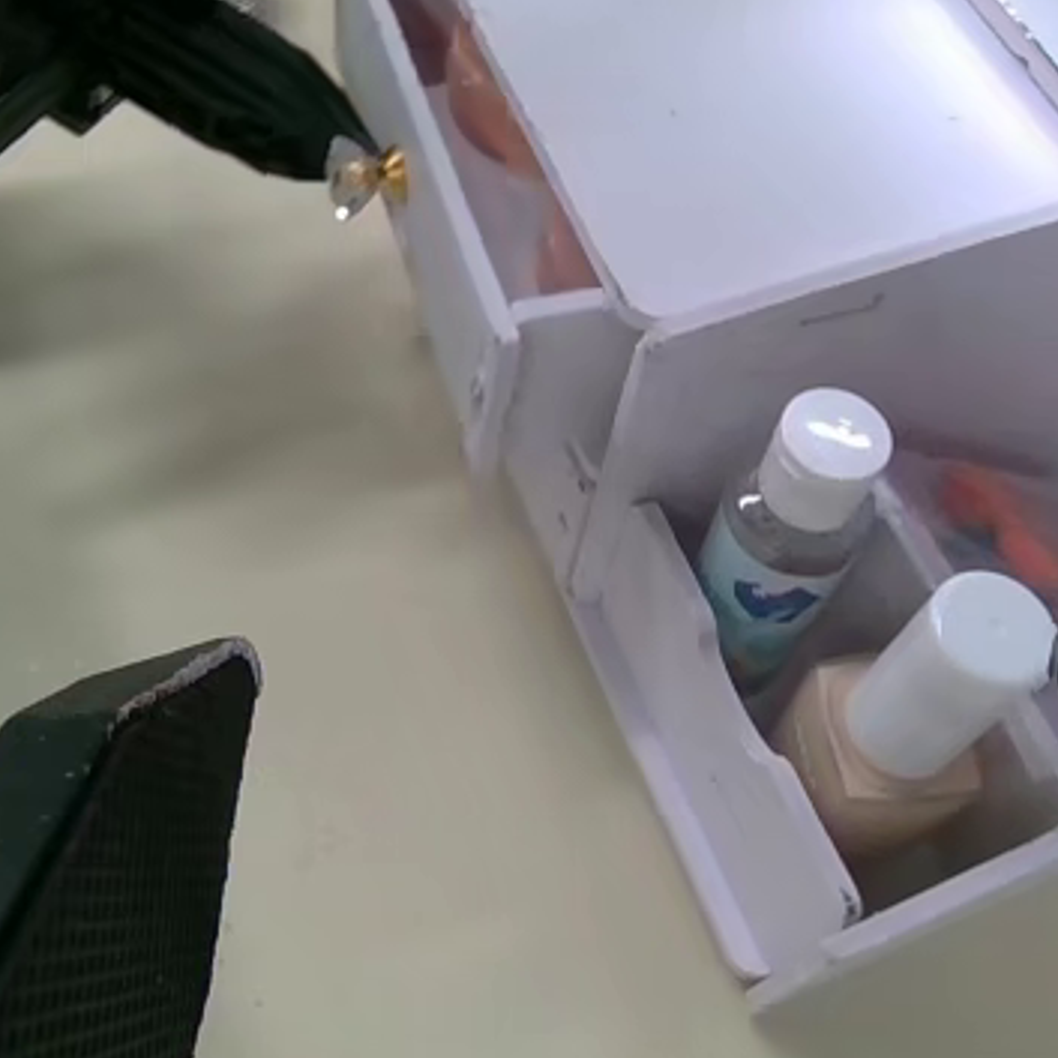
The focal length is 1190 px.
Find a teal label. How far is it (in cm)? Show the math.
Position in the image: (765, 606)
Opposite edges: (702, 589), (800, 635)
Size in pixels = √((800 − 702)² + (635 − 589)²) = 108 px
Real size ≈ 2.5 cm
Distance = focal length × real size ÷ size in pixels = 1190 × 2.5 ÷ 108 = 27.5 cm
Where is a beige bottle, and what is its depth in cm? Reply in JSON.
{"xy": [876, 732], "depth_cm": 23.8}
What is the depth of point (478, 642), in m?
0.33
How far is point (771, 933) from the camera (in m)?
0.27
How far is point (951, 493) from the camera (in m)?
0.30
